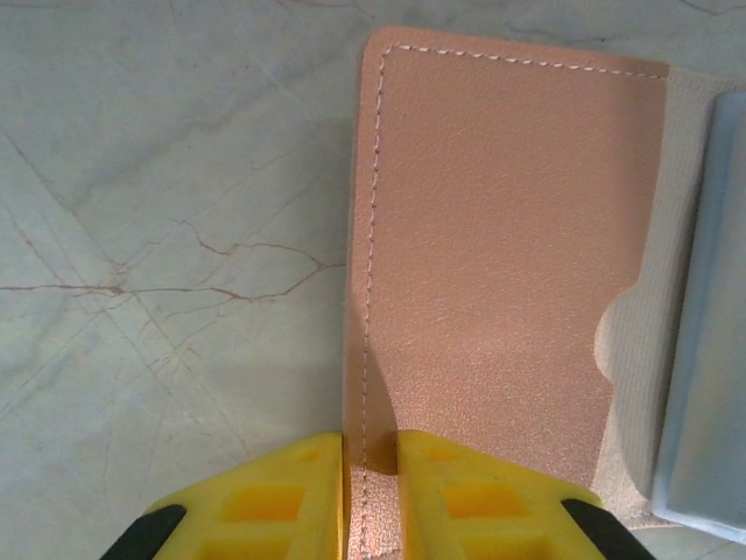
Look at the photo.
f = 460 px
<question>camera view, up or down, to get the fingers pointed at the tan leather card holder @ [508, 156]</question>
<answer>up</answer>
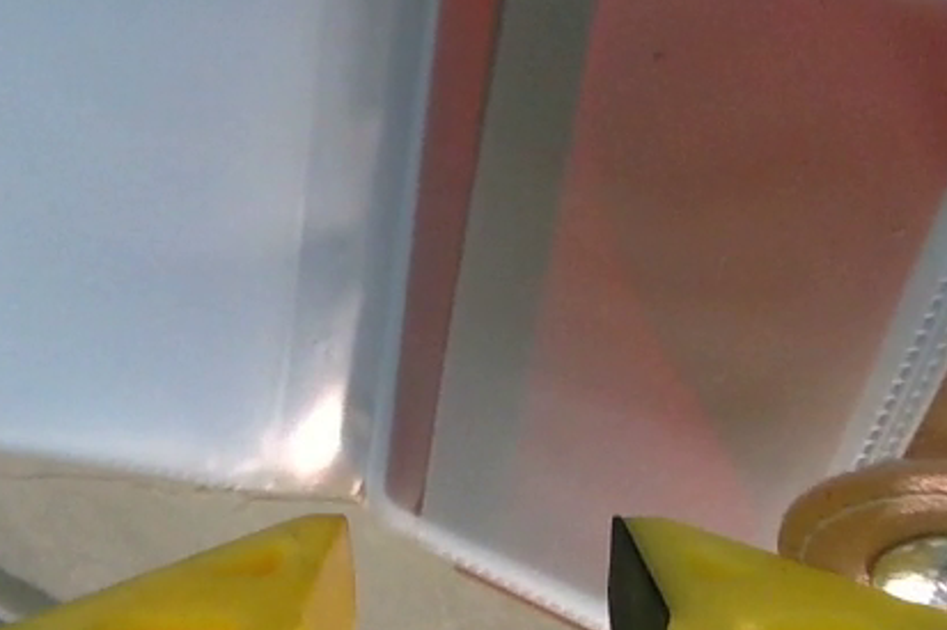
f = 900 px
<question>camera view, up or down, to get the fingers pointed at the card holder @ [207, 156]</question>
<answer>up</answer>
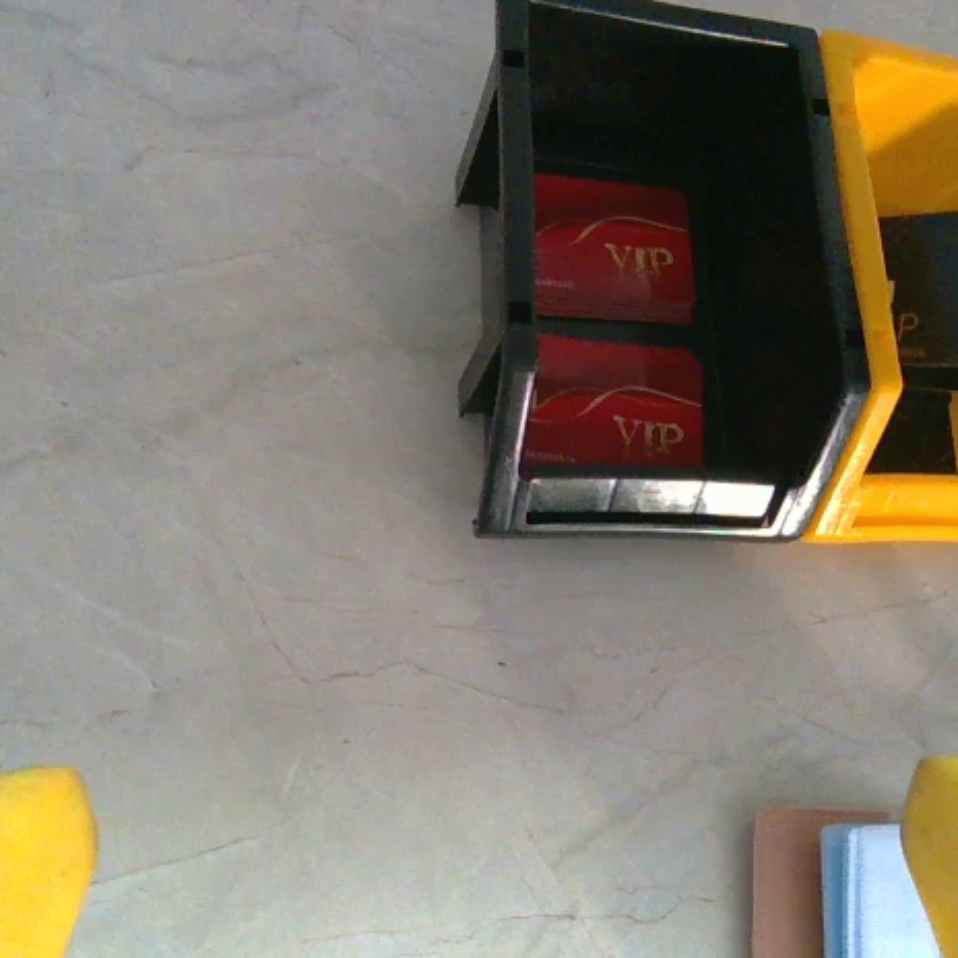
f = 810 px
<question>camera view, up or down, to get the fingers pointed at the yellow bin @ [940, 133]</question>
<answer>up</answer>
